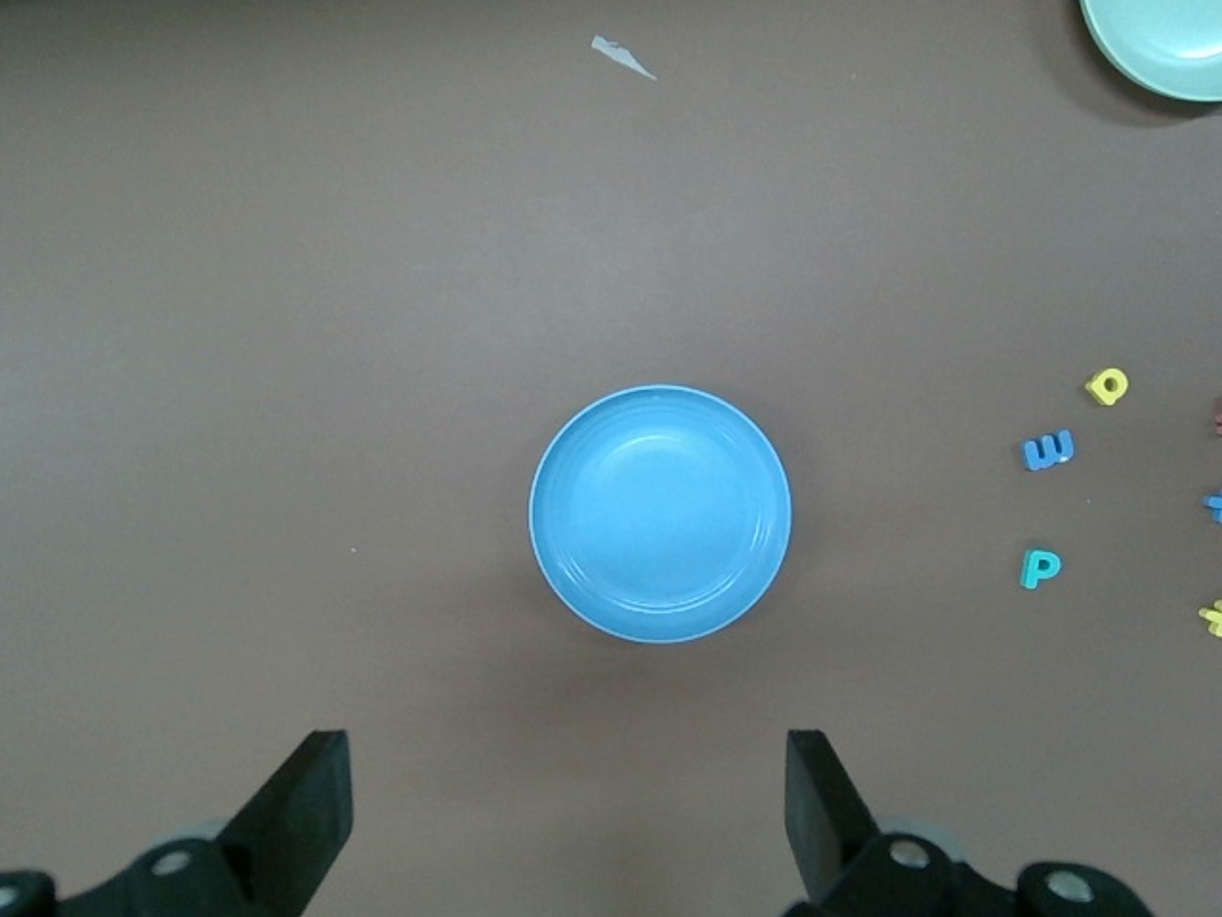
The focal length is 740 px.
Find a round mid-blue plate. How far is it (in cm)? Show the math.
Location: (659, 495)
Edges: (529, 514), (789, 514)
Apparent span = 789 - 529 = 260 px
Physical span ~ 19.6 cm
Distance from the camera = focal length * physical span / apparent span = 740 * 19.6 / 260 = 55.8 cm
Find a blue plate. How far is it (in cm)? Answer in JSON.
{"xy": [1165, 42], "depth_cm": 53.1}
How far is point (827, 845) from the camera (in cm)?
11.9
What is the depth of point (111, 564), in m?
0.59
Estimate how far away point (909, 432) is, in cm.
57.2
